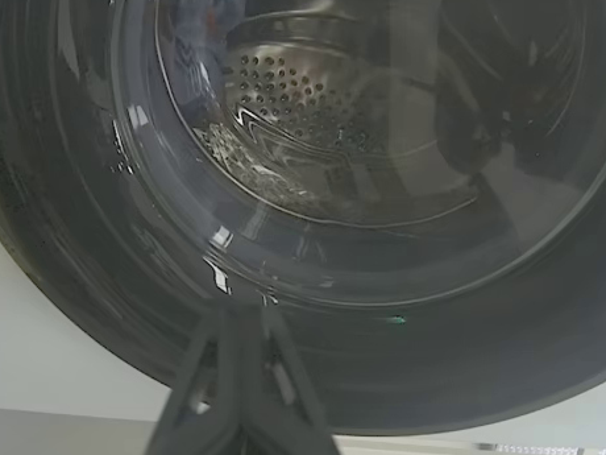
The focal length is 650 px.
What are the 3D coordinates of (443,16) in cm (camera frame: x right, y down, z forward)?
(7.3, -11.1, 34.2)

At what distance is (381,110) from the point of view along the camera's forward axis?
373 mm

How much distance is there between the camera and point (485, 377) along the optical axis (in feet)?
1.320

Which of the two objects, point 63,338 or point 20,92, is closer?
point 20,92

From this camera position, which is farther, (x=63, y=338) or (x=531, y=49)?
(x=63, y=338)

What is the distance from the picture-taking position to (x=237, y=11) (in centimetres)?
34.9

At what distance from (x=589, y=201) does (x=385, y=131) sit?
4.62 inches

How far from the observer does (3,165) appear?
0.340 m

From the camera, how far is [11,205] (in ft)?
1.164

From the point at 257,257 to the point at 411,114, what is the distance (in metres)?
0.132

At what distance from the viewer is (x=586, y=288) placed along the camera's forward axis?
1.233ft

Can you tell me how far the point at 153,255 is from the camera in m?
0.379

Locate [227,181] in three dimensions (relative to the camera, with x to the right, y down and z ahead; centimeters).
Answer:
(-4.9, -2.8, 40.5)

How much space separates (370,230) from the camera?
0.409m

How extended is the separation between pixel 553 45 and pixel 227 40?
0.567 feet

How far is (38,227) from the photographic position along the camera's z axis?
360 millimetres

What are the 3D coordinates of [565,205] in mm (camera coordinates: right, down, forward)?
(146, -12, 369)

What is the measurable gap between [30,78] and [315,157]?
6.64 inches

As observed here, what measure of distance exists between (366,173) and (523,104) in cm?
9.6

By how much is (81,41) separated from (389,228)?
0.212 metres
